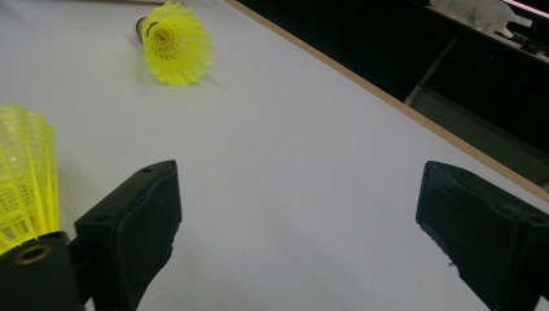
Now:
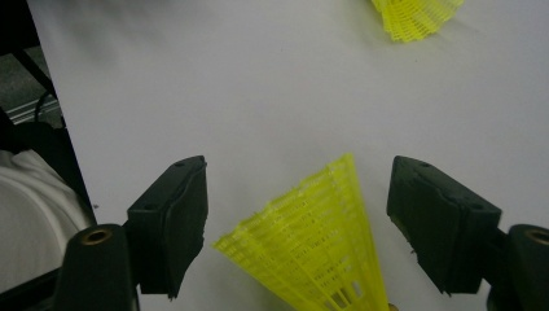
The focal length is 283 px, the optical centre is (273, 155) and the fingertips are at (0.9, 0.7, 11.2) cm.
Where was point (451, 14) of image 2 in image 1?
[204, 71]
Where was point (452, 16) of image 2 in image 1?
[206, 72]
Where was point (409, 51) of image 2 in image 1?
[175, 92]
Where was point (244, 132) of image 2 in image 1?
out of view
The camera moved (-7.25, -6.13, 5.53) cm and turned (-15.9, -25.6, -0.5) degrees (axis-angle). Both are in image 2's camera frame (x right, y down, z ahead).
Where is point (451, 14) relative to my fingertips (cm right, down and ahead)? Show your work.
In image 1: (204, 71)
Lens distortion: small
Without the rotation = (204, 71) rotated by (15.9, 25.6, 0.5) degrees = (334, -25)
Parallax in x = 334 − 451 = -117 px
Pixels from centre = 334 − 273 = 61 px
Depth = (focal length × move right − pixels from centre × move ahead) / parallax = (283 × (-7.25) − 61 × 5.53) / (-117) = (-2051.75 − 337.33) / (-117) = -2389.08 / (-117) = 20.4 cm
Right of the camera ≈ 13.0 cm
Down from the camera ≈ -10.3 cm
Offset = (right, down, depth) − fingertips = (13.0, -10.3, 20.4) − (0.9, 0.7, 11.2) = (12.1, -11.0, 9.2) cm
Between the fingers? no
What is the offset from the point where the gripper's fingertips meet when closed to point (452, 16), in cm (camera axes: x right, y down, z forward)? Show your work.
In image 1: (206, 72)
Lens distortion: small
Without the rotation = (206, 72) rotated by (15.9, 25.6, 0.5) degrees = (336, -24)
Parallax in x = 336 − 452 = -116 px
Pixels from centre = 336 − 273 = 63 px
Depth = (focal length × move right − pixels from centre × move ahead) / parallax = (283 × (-7.25) − 63 × 5.53) / (-116) = (-2051.75 − 348.39) / (-116) = -2400.14 / (-116) = 20.7 cm
Right of the camera ≈ 13.2 cm
Down from the camera ≈ -10.3 cm
Offset = (right, down, depth) − fingertips = (13.2, -10.3, 20.7) − (0.9, 0.7, 11.2) = (12.3, -11.0, 9.5) cm
Between the fingers? no
